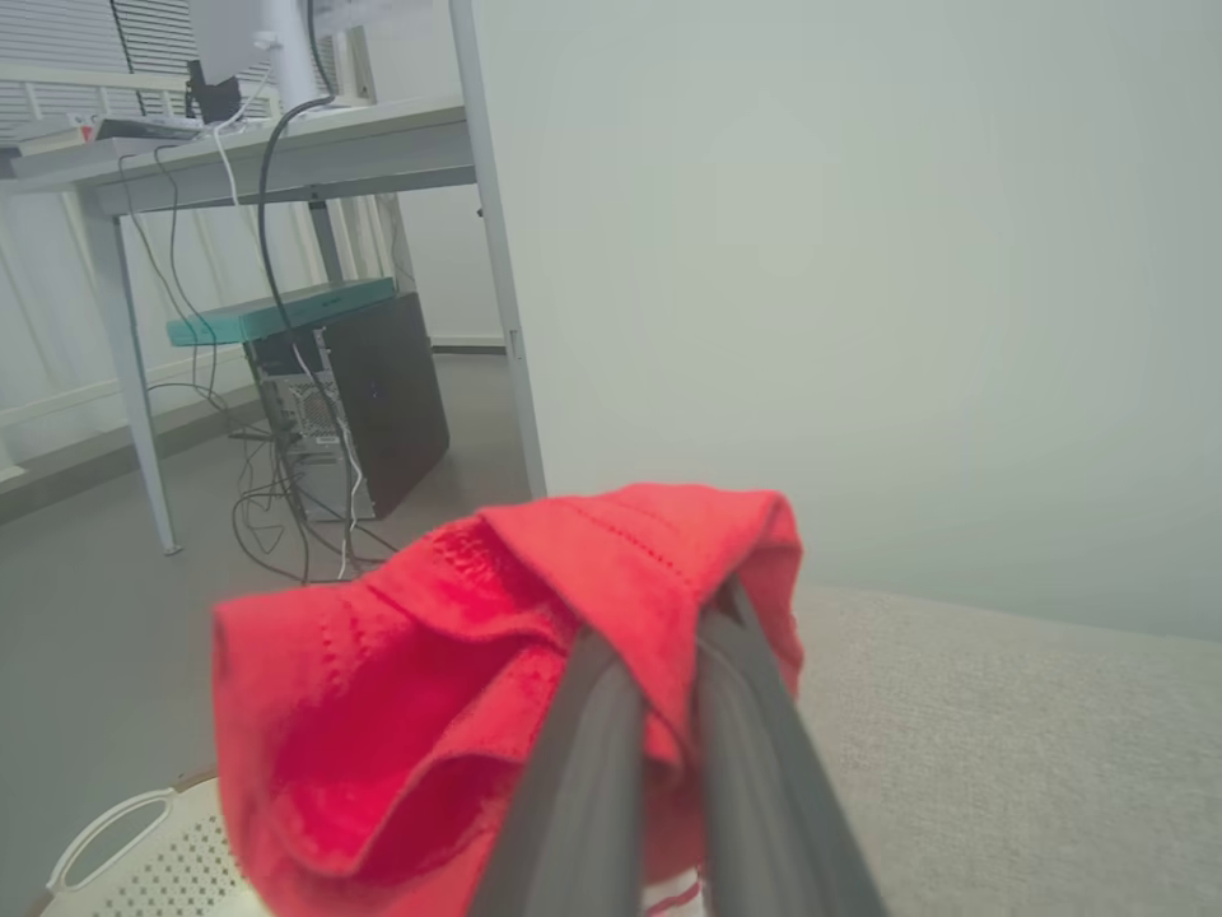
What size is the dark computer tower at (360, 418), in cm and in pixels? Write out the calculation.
True size ≈ 48.0 cm
Edge pixels: (331, 320), (389, 511)
Size in pixels = sqrt((389 - 331)^2 + (511 - 320)^2) = 200 px
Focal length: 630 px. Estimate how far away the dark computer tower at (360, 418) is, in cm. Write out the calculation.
Depth = focal length * true size / size in pixels = 630 * 48.0 / 200 = 151.2 cm
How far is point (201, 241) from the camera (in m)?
2.328
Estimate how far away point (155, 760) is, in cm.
90.0
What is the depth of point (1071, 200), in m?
0.524
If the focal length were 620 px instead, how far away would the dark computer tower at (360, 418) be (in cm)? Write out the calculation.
Depth = focal length * true size / size in pixels = 620 * 48.0 / 200 = 148.8 cm
